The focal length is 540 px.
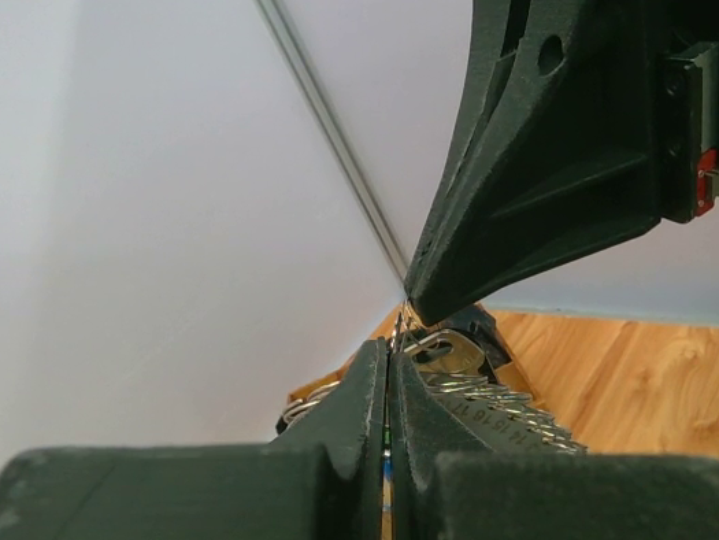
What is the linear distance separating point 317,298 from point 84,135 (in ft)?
1.402

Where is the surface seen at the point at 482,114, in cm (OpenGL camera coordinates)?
(3.5, 4.4, -15.2)

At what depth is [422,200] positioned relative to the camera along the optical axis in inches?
36.57

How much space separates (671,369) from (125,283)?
0.708 m

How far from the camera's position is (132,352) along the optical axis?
74.1 cm

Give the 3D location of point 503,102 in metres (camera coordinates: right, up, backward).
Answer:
(0.039, 0.045, -0.145)

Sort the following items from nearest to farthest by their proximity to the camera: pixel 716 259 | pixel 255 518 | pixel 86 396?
1. pixel 255 518
2. pixel 716 259
3. pixel 86 396

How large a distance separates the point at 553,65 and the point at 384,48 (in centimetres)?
70.9

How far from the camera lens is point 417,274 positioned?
161 mm

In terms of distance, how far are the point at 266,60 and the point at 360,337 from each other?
0.504 meters

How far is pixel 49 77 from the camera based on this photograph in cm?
67.9

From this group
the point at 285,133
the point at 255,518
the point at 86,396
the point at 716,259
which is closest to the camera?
the point at 255,518

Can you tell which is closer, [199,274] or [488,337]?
[488,337]

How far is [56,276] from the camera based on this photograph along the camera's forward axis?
684 mm

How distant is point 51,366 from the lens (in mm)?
678

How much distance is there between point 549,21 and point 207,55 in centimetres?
77.3

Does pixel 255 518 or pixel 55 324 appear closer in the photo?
pixel 255 518

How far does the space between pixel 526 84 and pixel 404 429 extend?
9.7cm

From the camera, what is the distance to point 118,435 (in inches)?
28.64

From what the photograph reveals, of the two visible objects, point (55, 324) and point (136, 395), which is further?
point (136, 395)

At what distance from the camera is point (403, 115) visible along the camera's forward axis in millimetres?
843

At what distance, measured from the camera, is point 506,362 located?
0.695 m

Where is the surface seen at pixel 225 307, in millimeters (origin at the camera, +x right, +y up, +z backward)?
(-205, -58, -831)
